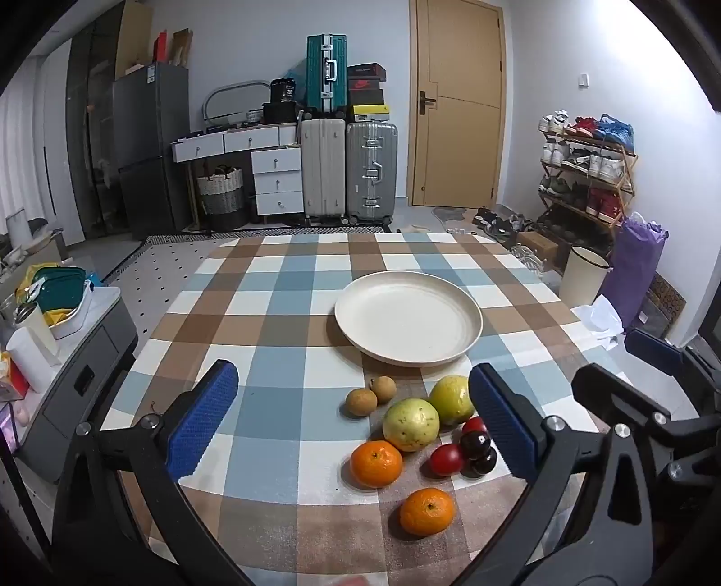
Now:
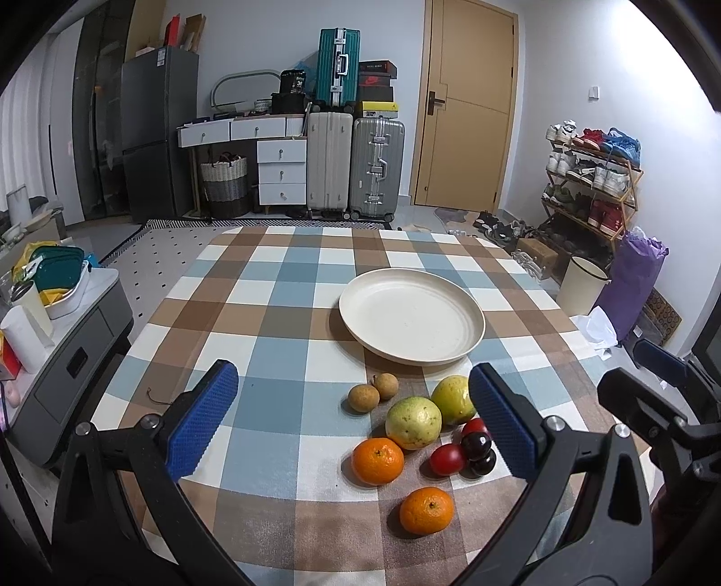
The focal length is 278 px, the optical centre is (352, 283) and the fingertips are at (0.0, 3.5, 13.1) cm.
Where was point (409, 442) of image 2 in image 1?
[407, 444]
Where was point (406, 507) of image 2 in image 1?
[405, 508]
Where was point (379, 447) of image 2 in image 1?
[376, 450]
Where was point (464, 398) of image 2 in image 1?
[461, 397]
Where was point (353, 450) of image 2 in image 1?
[352, 453]
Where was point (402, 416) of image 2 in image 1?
[397, 418]
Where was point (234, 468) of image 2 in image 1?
[237, 475]
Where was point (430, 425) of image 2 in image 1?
[426, 426]
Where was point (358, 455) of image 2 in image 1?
[356, 459]
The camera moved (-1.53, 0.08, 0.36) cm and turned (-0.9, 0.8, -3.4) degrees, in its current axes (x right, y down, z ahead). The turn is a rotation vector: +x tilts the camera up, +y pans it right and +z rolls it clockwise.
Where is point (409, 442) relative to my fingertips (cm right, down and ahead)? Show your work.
Same point in image 1: (407, 444)
Lens distortion: too large to triangulate
Depth by eye ≈ 24.3 cm
Right of the camera ≈ 5.8 cm
Down from the camera ≈ 16.2 cm
From the fingertips = (right, down, depth) - fingertips = (5.8, 16.2, 24.3) - (0.0, 3.5, 13.1) = (5.8, 12.7, 11.2) cm
Between the fingers? no
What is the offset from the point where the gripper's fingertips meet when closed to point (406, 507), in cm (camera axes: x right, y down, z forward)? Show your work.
Same point in image 1: (405, 508)
Lens distortion: too large to triangulate
Depth by eye ≈ 18.9 cm
Right of the camera ≈ 4.9 cm
Down from the camera ≈ 20.6 cm
From the fingertips = (right, down, depth) - fingertips = (4.9, 20.6, 18.9) - (0.0, 3.5, 13.1) = (4.9, 17.1, 5.8) cm
Between the fingers? no
